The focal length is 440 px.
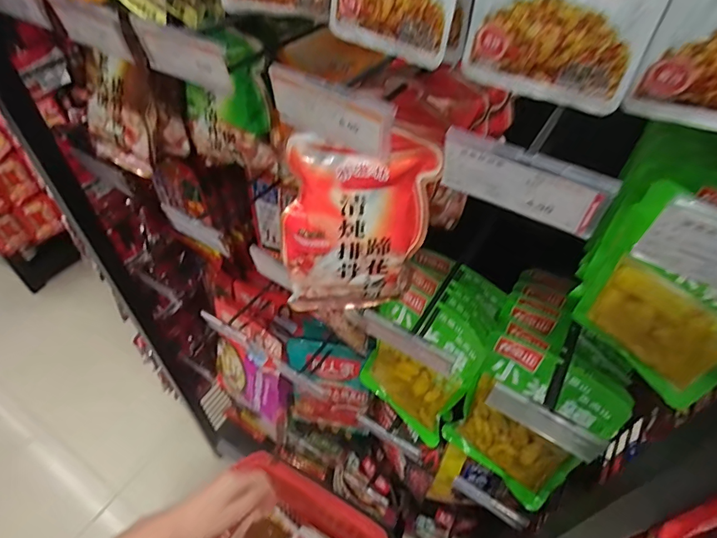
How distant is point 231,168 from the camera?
2.331ft

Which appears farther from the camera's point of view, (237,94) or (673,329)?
(237,94)

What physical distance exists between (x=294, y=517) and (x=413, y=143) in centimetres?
117.1

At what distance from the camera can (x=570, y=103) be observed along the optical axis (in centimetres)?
30.8

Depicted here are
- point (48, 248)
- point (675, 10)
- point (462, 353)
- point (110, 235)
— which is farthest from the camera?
point (48, 248)

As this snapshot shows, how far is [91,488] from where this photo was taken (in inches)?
84.83

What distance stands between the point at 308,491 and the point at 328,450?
0.523 feet

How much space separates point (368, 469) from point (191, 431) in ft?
2.574

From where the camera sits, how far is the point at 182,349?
1.095 meters

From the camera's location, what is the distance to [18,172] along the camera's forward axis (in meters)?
1.577

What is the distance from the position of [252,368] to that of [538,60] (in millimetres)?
716

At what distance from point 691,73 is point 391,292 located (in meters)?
0.301

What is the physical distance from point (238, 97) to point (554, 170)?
1.409 ft

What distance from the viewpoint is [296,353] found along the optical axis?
2.598 ft

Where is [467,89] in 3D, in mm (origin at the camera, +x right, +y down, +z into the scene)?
(117, -192, 468)

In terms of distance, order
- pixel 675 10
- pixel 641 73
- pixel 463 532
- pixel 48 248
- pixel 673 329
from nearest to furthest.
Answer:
pixel 675 10
pixel 641 73
pixel 673 329
pixel 463 532
pixel 48 248

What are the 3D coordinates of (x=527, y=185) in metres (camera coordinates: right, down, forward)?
(0.102, -0.050, 0.264)

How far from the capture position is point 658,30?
0.263 m

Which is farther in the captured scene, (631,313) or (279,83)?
(631,313)

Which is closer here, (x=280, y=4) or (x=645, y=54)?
(x=645, y=54)

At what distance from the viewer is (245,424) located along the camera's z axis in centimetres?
133.4

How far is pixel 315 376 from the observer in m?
0.802

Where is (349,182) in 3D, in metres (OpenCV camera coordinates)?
(-0.008, -0.077, 0.392)
